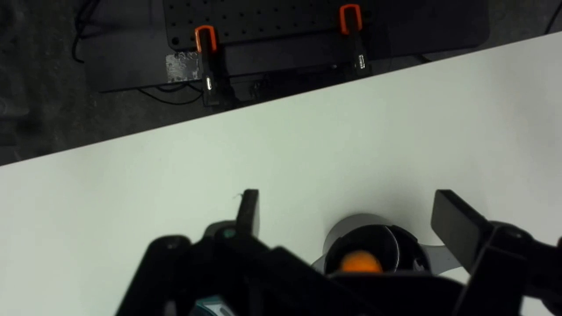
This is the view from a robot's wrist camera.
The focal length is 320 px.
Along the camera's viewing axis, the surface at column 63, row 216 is 46.1 cm out.
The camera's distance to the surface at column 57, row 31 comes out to 130.7 cm.
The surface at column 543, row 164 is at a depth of 41.5 cm.
